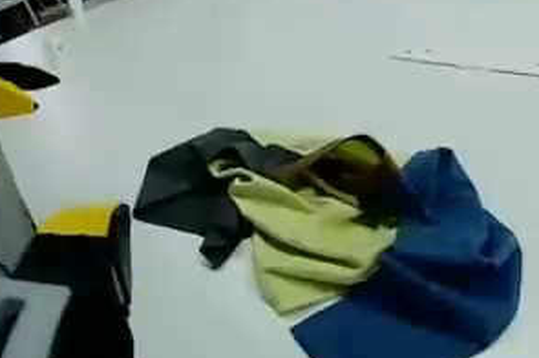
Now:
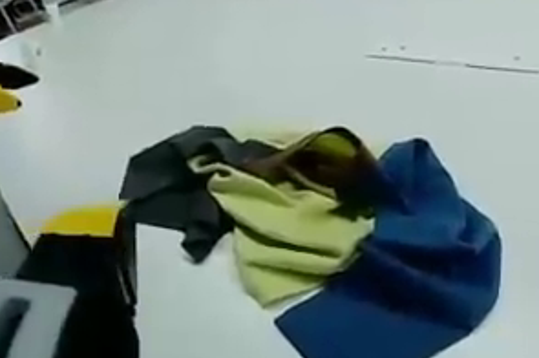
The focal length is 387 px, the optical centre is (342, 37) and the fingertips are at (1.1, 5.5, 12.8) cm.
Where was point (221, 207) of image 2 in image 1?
[241, 212]
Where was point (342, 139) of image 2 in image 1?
[366, 147]
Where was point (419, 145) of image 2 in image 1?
[443, 154]
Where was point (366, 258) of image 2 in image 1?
[386, 270]
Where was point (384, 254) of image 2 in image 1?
[404, 267]
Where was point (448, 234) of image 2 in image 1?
[470, 247]
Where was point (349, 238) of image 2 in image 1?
[370, 248]
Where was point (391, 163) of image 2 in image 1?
[415, 173]
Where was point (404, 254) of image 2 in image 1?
[424, 267]
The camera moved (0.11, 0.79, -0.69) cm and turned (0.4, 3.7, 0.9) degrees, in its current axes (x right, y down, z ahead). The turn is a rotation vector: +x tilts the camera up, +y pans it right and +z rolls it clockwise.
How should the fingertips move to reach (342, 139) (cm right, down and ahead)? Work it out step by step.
Match in image 1: (366, 147)
Lens distortion: small
Without the rotation = (366, 147) rotated by (-0.4, -3.7, -0.9) degrees = (343, 150)
Shift in y = 150 - 139 = 11 px
Pixels from centre = 150 - 37 = 113 px
Depth = (focal length * move down - pixels from centre * move ahead) / shift = (387 * 0.79 - 113 * (-0.69)) / 11 = (305.73 - (-77.97)) / 11 = 383.7 / 11 = 34.9 cm
Right of the camera: about 0.0 cm
Down from the camera: about 9.5 cm
Offset = (right, down, depth) - fingertips = (0.0, 9.5, 34.9) - (1.1, 5.5, 12.8) = (-1.1, 4.0, 22.1) cm
Is that point where the fingertips would close? no
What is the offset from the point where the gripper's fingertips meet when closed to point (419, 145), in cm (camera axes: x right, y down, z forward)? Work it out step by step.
Match in image 1: (443, 154)
Lens distortion: small
Without the rotation = (443, 154) rotated by (-0.4, -3.7, -0.9) degrees = (419, 154)
Shift in y = 154 - 145 = 9 px, too small to triangulate
Estimated depth: about 35.6 cm
Right of the camera: about 7.3 cm
Down from the camera: about 10.4 cm
Offset = (right, down, depth) - fingertips = (7.3, 10.4, 35.6) - (1.1, 5.5, 12.8) = (6.2, 4.9, 22.8) cm
Is that point where the fingertips would close? no
